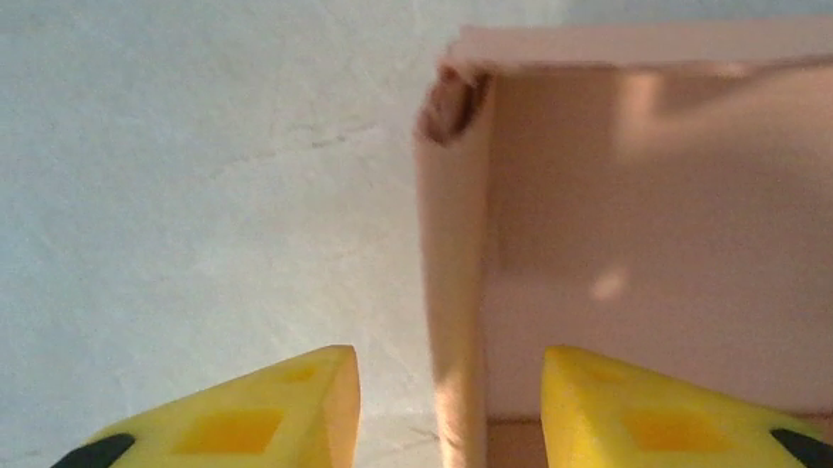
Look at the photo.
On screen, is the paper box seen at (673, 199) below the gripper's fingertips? no
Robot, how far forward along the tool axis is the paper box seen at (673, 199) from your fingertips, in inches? 2.0
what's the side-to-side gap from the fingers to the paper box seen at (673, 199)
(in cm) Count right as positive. +5.5
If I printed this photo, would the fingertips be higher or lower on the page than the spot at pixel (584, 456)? higher
